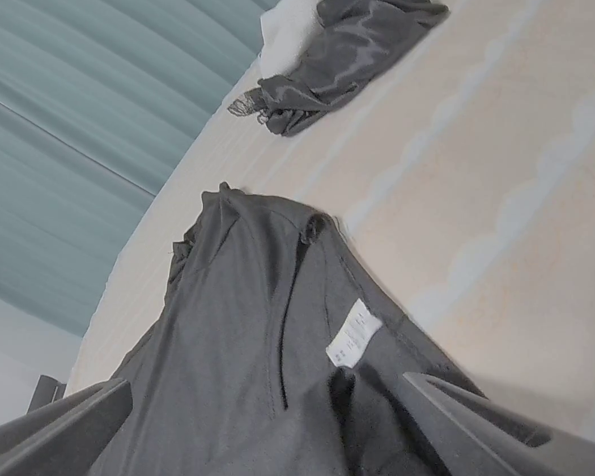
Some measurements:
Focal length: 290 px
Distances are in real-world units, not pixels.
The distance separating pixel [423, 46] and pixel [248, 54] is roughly 56.0 inches.
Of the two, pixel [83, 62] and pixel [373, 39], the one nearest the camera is pixel [373, 39].
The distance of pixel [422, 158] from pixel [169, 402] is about 11.0 inches.
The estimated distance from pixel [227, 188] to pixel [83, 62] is 59.1 inches.
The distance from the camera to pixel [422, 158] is 6.4 inches.
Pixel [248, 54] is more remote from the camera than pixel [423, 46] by 44.7 inches.
